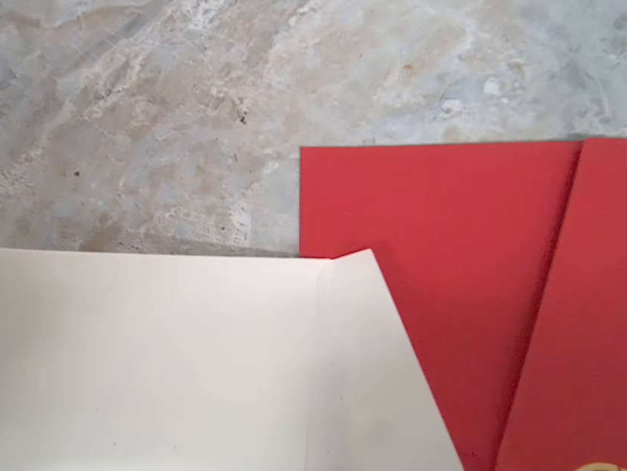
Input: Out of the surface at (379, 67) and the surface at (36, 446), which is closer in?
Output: The surface at (36, 446).
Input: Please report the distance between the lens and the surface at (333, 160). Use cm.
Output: ~19.0 cm.
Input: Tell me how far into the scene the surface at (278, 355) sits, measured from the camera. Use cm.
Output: ~15.9 cm.
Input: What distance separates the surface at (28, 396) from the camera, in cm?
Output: ~14.5 cm.
